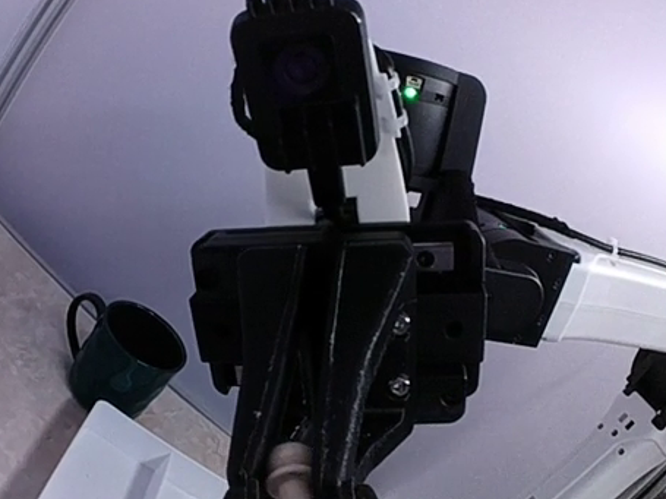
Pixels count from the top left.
What's the difference between how far the surface at (122,43) is and how far the surface at (622,280) is from the camera? In mm, please. Number only.
298
What's the difference between how far the surface at (592,34) is and how far the surface at (532,313) is from the camera? In mm, please. Number only.
274
What's the difference between how far the surface at (619,312) is and how far the surface at (297,250) is from the camera? In mm, please. Number only.
125
In this picture, how far from the camera is the surface at (198,31)? In mm, please. Number only.
559
Distance, the surface at (198,31) to the surface at (297,250)? In mm, please. Number only.
503
